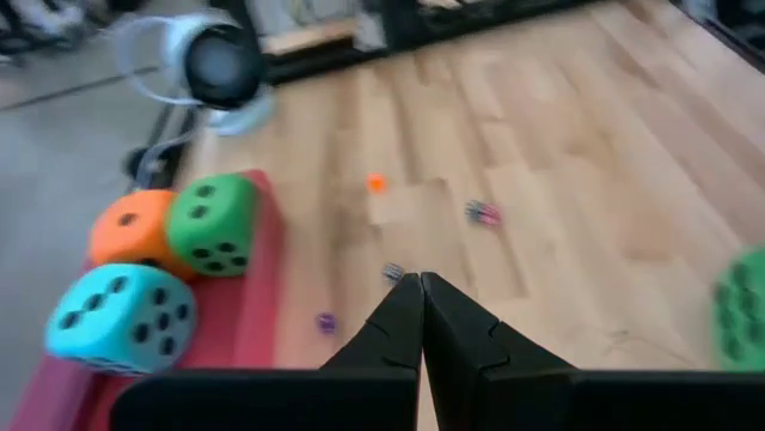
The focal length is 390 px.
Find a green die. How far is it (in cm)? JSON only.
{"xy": [210, 223], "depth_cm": 35.3}
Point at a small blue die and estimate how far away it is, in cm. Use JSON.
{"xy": [123, 319], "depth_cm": 30.7}
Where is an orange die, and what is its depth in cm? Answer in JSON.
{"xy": [128, 241], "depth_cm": 36.0}
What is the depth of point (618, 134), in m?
0.410
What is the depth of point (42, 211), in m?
2.074
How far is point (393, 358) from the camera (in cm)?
6.1
